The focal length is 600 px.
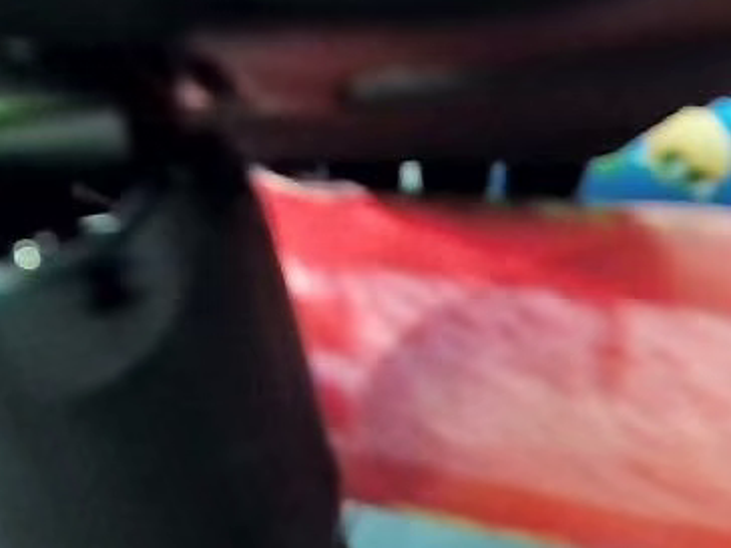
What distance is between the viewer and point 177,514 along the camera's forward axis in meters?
0.075

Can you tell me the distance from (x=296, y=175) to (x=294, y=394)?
4.1 cm

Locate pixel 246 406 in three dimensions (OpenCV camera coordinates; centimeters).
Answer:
(-1.4, 1.6, 7.7)

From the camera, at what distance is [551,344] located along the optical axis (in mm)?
98

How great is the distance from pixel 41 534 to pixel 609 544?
8.3 cm

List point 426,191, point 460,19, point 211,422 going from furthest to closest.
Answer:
point 426,191 → point 211,422 → point 460,19

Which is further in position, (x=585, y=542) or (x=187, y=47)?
(x=585, y=542)

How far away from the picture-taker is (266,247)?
7.9cm

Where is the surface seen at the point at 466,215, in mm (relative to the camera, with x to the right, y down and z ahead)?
(18, -10, 106)

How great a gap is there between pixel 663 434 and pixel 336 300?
0.061 meters

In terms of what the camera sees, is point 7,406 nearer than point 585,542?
Yes

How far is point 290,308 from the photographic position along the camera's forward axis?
0.085 m

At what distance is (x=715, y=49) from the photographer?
53 mm

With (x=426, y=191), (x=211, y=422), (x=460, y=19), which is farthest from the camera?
(x=426, y=191)

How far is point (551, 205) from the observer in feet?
0.339

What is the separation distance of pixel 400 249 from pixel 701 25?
65 millimetres

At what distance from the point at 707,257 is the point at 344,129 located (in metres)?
0.063

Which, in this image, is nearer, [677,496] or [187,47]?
[187,47]

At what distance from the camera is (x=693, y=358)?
0.295 feet

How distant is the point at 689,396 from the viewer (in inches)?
3.54

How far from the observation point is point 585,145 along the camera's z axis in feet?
0.233

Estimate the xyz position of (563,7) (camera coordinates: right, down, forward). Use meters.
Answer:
(0.016, -0.022, 0.048)

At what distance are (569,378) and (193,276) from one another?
0.062 meters
